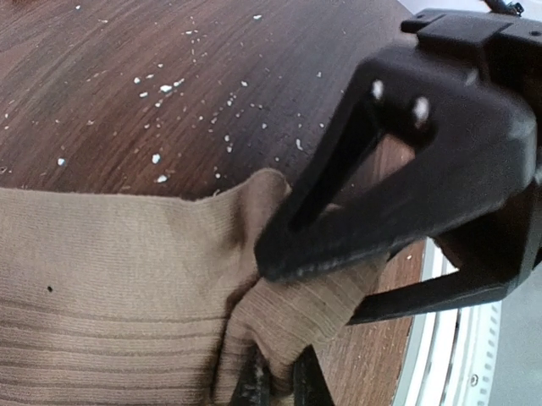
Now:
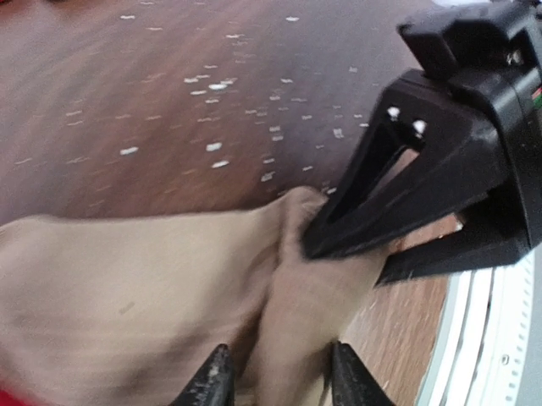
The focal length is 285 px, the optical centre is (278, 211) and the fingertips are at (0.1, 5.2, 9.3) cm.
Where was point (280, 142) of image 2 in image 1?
[234, 154]
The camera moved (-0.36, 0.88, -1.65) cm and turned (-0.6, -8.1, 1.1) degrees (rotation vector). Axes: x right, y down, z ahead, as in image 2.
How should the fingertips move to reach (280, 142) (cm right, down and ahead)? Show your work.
Same point in image 1: (234, 154)
Lens distortion: small
With the camera's turn undone = (234, 154) rotated by (0.6, 8.1, -1.1) degrees = (273, 152)
Shift in y = 152 - 142 = 10 px
Pixels from centre = 152 - 211 = -59 px
Depth = (focal length * move down - pixels from centre * move ahead) / shift = (285 * 0.88 - (-59) * (-1.65)) / 10 = (250.8 - 97.35) / 10 = 153.45 / 10 = 15.3 cm
Right of the camera = (x - centre x) * depth / focal length = (280 - 278) * 15.3 / 285 = 0.1 cm
Down from the camera = (y - centre y) * depth / focal length = (142 - 211) * 15.3 / 285 = -3.7 cm
From the fingertips = (right, down, depth) - fingertips = (0.1, -3.7, 15.3) - (0.1, 5.2, 9.3) = (0.0, -8.9, 6.0) cm
Between the fingers? no
